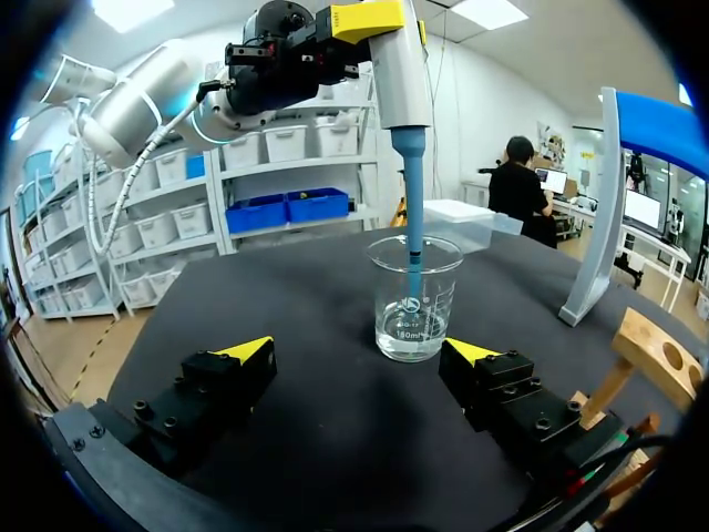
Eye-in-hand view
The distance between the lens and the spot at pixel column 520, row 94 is 2285 millimeters.
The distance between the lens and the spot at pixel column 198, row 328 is 202 millimeters.
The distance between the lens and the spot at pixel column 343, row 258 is 361 millimeters.
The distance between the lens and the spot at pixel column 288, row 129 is 1302 millimeters.
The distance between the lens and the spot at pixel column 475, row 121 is 2240 millimeters.
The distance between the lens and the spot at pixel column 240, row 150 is 1291 millimeters.
